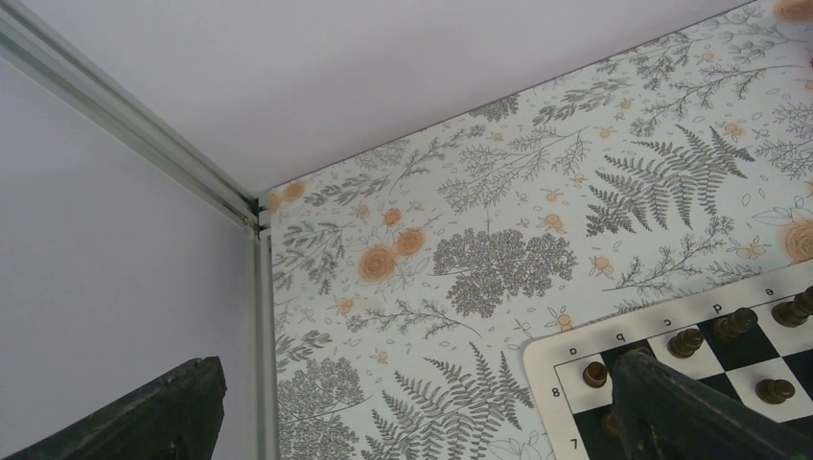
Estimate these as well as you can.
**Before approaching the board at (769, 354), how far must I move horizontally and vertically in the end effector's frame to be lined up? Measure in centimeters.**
25.2 centimetres to the right / 13.2 centimetres down.

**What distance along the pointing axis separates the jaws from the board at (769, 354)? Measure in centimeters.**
Approximately 15.8 centimetres.

